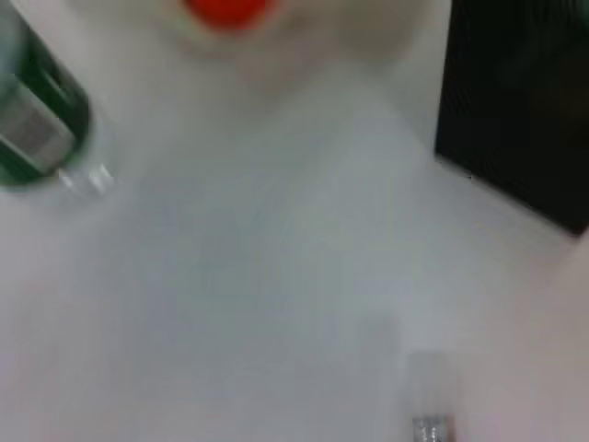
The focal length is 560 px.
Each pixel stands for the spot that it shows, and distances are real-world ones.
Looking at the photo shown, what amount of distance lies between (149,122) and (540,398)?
0.218 meters

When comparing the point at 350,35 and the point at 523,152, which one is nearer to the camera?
the point at 523,152

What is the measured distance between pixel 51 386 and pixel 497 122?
21.4 centimetres

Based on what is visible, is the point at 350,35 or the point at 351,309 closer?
the point at 351,309

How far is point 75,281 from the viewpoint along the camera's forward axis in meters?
0.262

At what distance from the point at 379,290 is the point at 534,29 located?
119mm

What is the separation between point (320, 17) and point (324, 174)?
90mm

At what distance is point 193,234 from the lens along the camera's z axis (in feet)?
0.855

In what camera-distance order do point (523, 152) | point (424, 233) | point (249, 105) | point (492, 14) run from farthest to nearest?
point (249, 105)
point (424, 233)
point (523, 152)
point (492, 14)

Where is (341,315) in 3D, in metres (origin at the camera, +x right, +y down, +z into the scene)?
(0.017, 0.040, 0.236)

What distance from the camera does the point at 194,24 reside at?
0.970ft

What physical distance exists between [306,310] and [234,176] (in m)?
0.075

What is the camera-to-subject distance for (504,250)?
236 millimetres

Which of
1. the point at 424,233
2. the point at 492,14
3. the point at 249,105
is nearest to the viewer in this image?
the point at 492,14

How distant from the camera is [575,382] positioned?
0.699 ft

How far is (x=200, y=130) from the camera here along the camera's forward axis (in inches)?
11.02

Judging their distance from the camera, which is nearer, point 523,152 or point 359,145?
point 523,152

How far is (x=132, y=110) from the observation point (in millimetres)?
290

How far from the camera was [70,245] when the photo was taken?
0.269m

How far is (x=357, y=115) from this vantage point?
10.58 inches

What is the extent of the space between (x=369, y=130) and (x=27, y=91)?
0.479ft

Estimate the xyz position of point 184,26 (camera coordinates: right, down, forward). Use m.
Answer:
(-0.063, -0.106, 0.304)

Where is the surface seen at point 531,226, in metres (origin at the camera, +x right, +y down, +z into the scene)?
(0.097, 0.002, 0.237)
